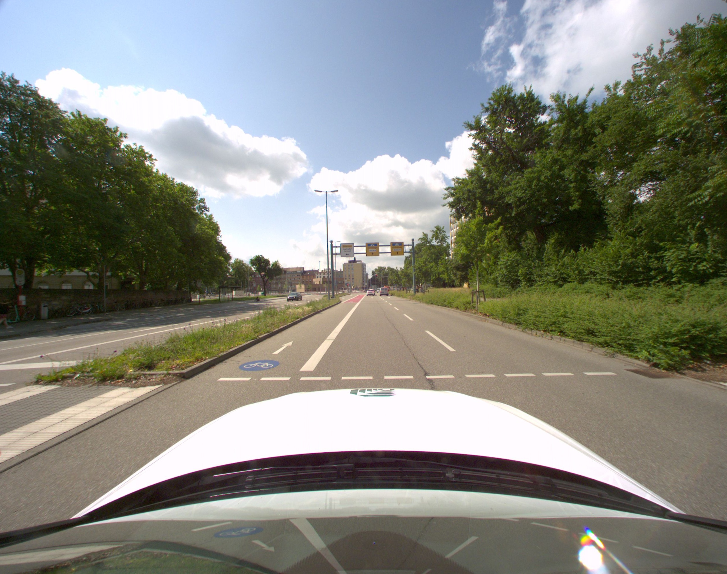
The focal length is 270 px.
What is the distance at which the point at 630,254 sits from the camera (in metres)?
12.7

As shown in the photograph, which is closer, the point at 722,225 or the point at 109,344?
the point at 109,344

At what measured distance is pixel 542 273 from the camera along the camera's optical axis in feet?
61.7

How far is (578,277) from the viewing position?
52.2 ft

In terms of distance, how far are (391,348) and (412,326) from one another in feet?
12.8

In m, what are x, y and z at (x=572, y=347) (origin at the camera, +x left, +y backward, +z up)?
(-4.84, -6.47, -1.46)

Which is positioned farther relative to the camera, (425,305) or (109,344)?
(425,305)

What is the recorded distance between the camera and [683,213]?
34.8 ft

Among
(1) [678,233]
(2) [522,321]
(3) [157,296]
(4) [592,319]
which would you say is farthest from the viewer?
(3) [157,296]

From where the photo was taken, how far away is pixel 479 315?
12893mm

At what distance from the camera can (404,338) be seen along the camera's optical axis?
25.9ft

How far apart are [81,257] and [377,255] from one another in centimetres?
2952

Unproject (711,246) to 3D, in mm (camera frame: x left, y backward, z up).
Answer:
(-13717, -10875, 1521)

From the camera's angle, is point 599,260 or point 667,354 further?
point 599,260

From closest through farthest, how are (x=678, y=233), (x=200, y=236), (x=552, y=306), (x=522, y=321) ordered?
(x=552, y=306) < (x=522, y=321) < (x=678, y=233) < (x=200, y=236)

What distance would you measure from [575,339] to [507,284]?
1853 centimetres

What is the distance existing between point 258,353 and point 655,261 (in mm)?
16483

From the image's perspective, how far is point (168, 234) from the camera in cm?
2530

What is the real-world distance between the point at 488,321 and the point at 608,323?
5.60m

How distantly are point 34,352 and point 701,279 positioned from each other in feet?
74.8

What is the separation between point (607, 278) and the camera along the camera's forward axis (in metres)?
13.6

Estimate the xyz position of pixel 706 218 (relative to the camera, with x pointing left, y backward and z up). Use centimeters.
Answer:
(-1494, -1204, 291)

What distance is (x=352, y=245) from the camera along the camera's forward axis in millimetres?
35309
